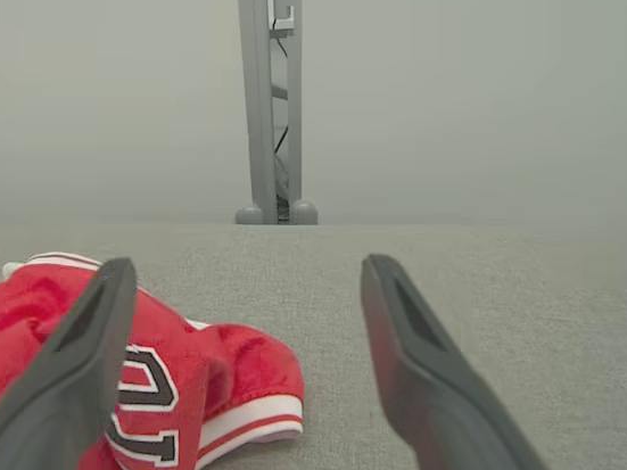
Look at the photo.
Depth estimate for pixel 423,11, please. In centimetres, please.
about 67.4 cm
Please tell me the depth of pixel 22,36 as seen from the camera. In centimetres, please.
about 65.8 cm
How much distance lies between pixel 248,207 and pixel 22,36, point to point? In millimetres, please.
about 370 mm
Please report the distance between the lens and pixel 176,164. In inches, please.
about 29.8 in
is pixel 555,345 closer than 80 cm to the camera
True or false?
true
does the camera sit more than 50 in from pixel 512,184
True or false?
false
